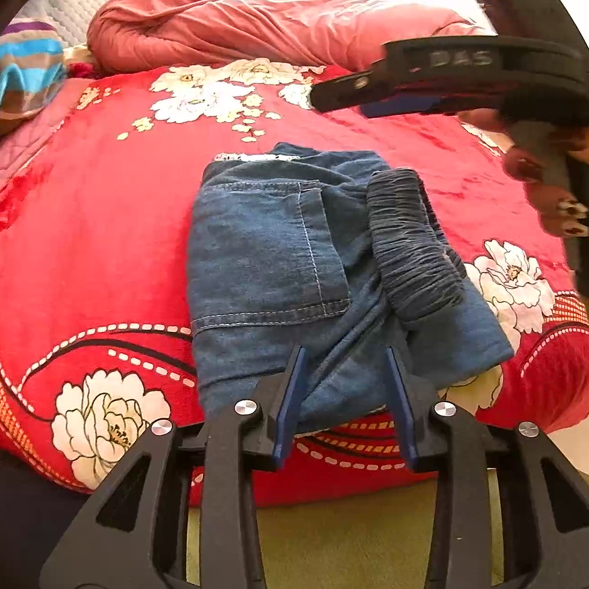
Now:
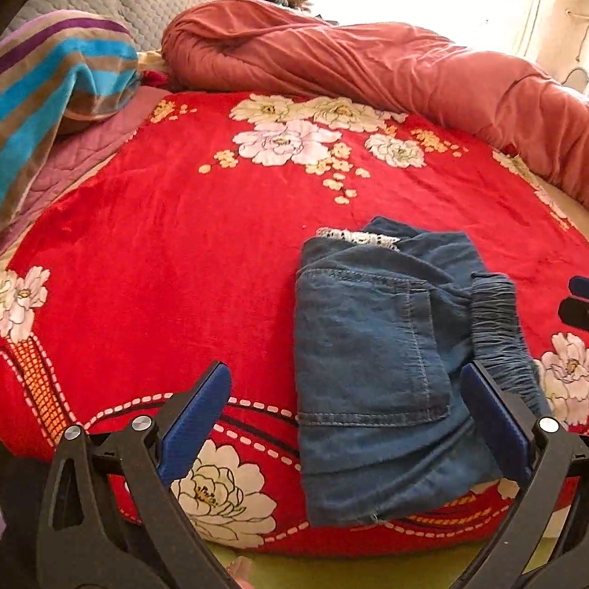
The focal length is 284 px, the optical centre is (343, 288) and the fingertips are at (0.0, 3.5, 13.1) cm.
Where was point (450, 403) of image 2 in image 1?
[349, 297]
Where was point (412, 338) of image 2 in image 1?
[303, 231]
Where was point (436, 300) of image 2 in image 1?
[329, 196]
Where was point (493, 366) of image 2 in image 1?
[393, 249]
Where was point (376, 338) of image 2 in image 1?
[263, 234]
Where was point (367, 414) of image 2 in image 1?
[254, 312]
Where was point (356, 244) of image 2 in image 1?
[251, 161]
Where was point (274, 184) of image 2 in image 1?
[185, 136]
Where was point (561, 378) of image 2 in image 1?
[501, 283]
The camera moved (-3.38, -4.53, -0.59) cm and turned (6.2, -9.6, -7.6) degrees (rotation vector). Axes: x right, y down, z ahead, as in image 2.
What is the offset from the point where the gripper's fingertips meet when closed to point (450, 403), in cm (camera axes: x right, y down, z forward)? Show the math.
In image 1: (349, 297)
Lens distortion: too large to triangulate
Depth ≈ 13.7 cm
Right of the camera ≈ 5.8 cm
Down from the camera ≈ 6.2 cm
From the fingertips = (right, down, depth) − fingertips = (5.8, 6.2, 13.7) − (0.0, 3.5, 13.1) = (5.8, 2.7, 0.6) cm
Would the fingertips close on that exact spot? no
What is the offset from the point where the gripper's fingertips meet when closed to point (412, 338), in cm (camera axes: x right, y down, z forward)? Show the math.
In image 1: (303, 231)
Lens distortion: small
Without the rotation = (303, 231) rotated by (-6.2, 9.6, 7.6) degrees = (357, 261)
Disparity in y = 261 − 338 = -77 px
Pixels from centre = 261 − 288 = -27 px
Depth = (focal length × move down − pixels from centre × move ahead) / disparity = (284 × (-4.53) − (-27) × (-0.59)) / (-77) = (-1286.52 − 15.93) / (-77) = -1302.45 / (-77) = 16.9 cm
Right of the camera ≈ 4.3 cm
Down from the camera ≈ 3.1 cm
From the fingertips = (right, down, depth) − fingertips = (4.3, 3.1, 16.9) − (0.0, 3.5, 13.1) = (4.3, -0.4, 3.8) cm
Would the fingertips close on that exact spot? no
